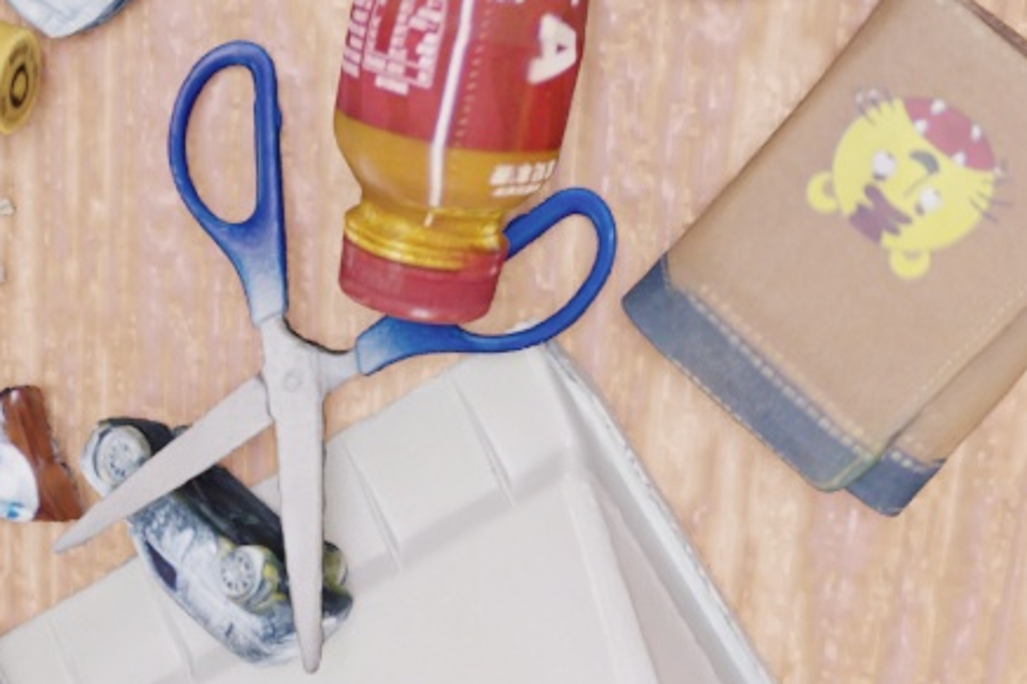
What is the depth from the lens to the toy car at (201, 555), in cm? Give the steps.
Opposite edges: (87, 438), (334, 628)
Physical size across the view ~ 8.7 cm
Apparent size = sqrt((334 - 87)**2 + (628 - 438)**2) = 312 px
Focal length ~ 2160 px
Depth = focal length * physical size / apparent size = 2160 * 8.7 / 312 = 60.2 cm
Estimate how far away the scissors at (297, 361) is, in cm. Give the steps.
Opposite edges: (270, 58), (59, 544)
Physical size across the view ~ 14.0 cm
Apparent size = sqrt((270 - 59)**2 + (544 - 58)**2) = 530 px
Depth = focal length * physical size / apparent size = 2160 * 14.0 / 530 = 57.1 cm
